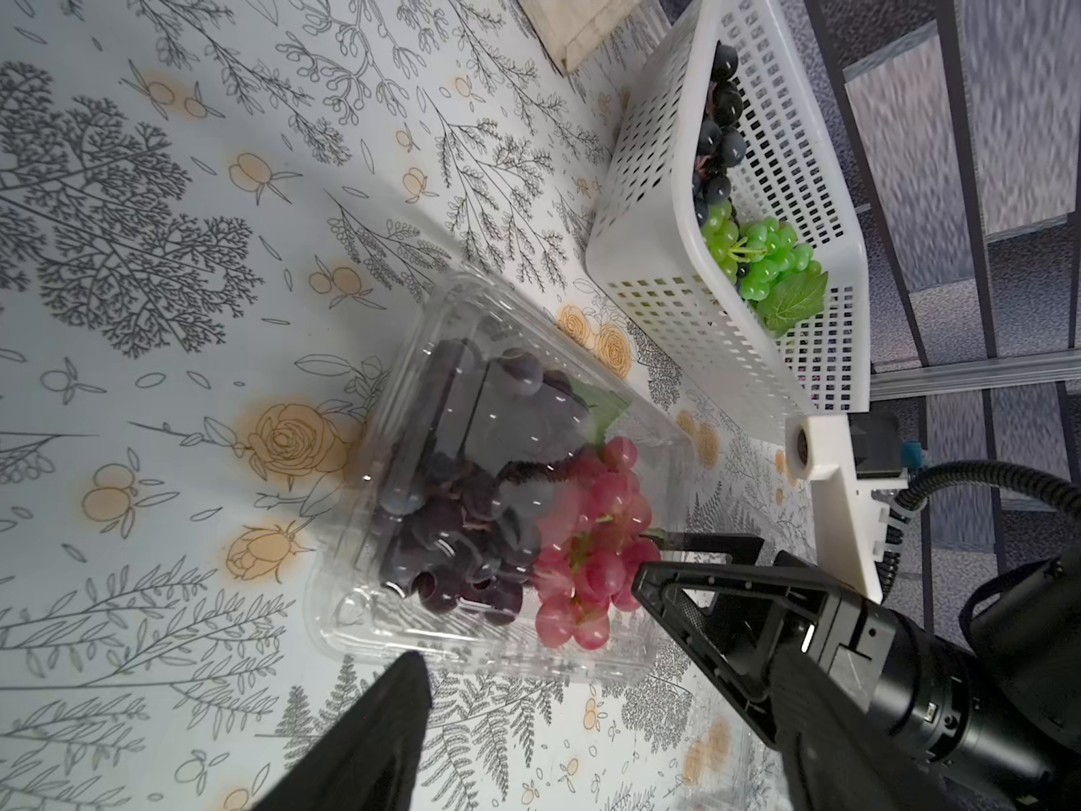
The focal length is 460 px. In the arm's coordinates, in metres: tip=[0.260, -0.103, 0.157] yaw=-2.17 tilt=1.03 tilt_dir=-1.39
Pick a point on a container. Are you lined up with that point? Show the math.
Container: at (499, 482)
Where the gripper would land if it went straight down: (331, 586)
Error right in the image ≈ 0.043 m
Error up in the image ≈ 0.039 m
Image right, in the arm's axes = (cos(yaw), sin(yaw)) = (cos(-2.17), sin(-2.17)) = (-0.564, -0.826)
Image up, in the arm's axes = (-sin(yaw), cos(yaw)) = (0.826, -0.564)
Move = error right · image right + error up · image up = 0.043 · (-0.564, -0.826) + 0.039 · (0.826, -0.564) = (0.008, -0.058) m
Goal = tip + move = (0.260, -0.103) + (0.008, -0.058) = (0.268, -0.161) m
Distance to move = √(0.008² + (-0.058)²) = 0.059 m
Lined up (within 0.02 m)? 0.059 ≥ 0.02, so no
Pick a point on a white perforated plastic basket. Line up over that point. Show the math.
White perforated plastic basket: at (650, 180)
Where the gripper would land if it went straight down: (331, 586)
Error right in the image ≈ 0.120 m
Error up in the image ≈ 0.196 m
Image right, in the arm's axes = (cos(yaw), sin(yaw)) = (cos(-2.17), sin(-2.17)) = (-0.564, -0.826)
Image up, in the arm's axes = (-sin(yaw), cos(yaw)) = (0.826, -0.564)
Move = error right · image right + error up · image up = 0.120 · (-0.564, -0.826) + 0.196 · (0.826, -0.564) = (0.094, -0.210) m
Goal = tip + move = (0.260, -0.103) + (0.094, -0.210) = (0.354, -0.313) m
Distance to move = √(0.094² + (-0.210)²) = 0.230 m
Lined up before the move (within 0.02 m)? 0.230 ≥ 0.02, so no
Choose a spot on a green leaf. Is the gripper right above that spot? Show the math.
Green leaf: at (795, 300)
Where the gripper would land if it went straight down: (331, 586)
Error right in the image ≈ 0.390 m
Error up in the image ≈ 0.214 m
Image right, in the arm's axes = (cos(yaw), sin(yaw)) = (cos(-2.17), sin(-2.17)) = (-0.564, -0.826)
Image up, in the arm's axes = (-sin(yaw), cos(yaw)) = (0.826, -0.564)
Move = error right · image right + error up · image up = 0.390 · (-0.564, -0.826) + 0.214 · (0.826, -0.564) = (-0.043, -0.443) m
Goal = tip + move = (0.260, -0.103) + (-0.043, -0.443) = (0.217, -0.546) m
Distance to move = √((-0.043)² + (-0.443)²) = 0.445 m
Lined up (within 0.02 m)? 0.445 ≥ 0.02, so no
